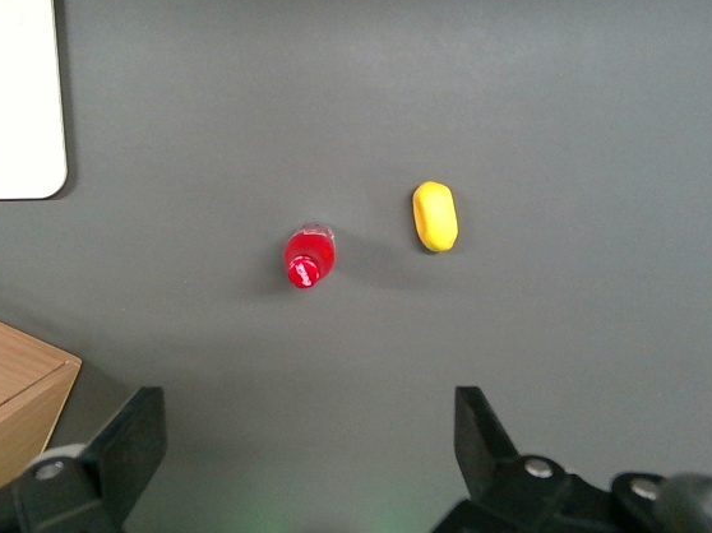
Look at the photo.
- the bottle range from camera (cm): 48.5
